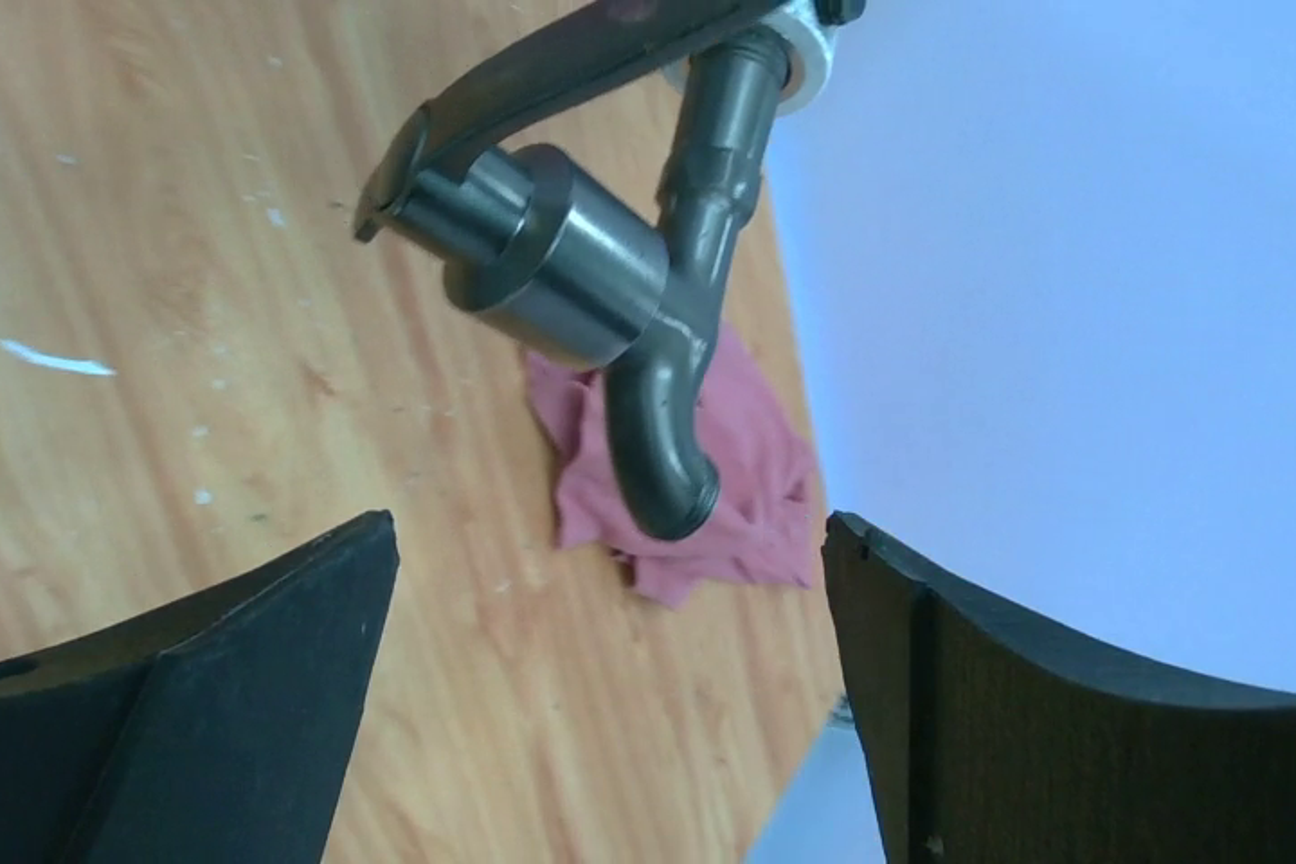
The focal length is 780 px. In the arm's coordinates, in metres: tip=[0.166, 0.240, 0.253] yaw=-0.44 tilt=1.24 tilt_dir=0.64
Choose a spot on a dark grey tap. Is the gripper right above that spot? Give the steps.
Dark grey tap: at (630, 297)
Going straight down, the gripper lands at: (608, 529)
Error right in the image ≈ -0.022 m (as if seen from straight overhead; perspective puts the point's pixel right of the landing spot)
Error up in the image ≈ 0.036 m
Image right, in the arm's axes = (cos(yaw), sin(yaw)) = (cos(-0.44), sin(-0.44)) = (0.905, -0.426)
Image up, in the arm's axes = (-sin(yaw), cos(yaw)) = (0.426, 0.905)
Move = error right · image right + error up · image up = -0.022 · (0.905, -0.426) + 0.036 · (0.426, 0.905) = (-0.005, 0.042) m
Target = tip + move = (0.166, 0.240) + (-0.005, 0.042) = (0.161, 0.282) m
Length of the move = √((-0.005)² + 0.042²) = 0.042 m
Lined up (within 0.02 m)? 0.042 ≥ 0.02, so no
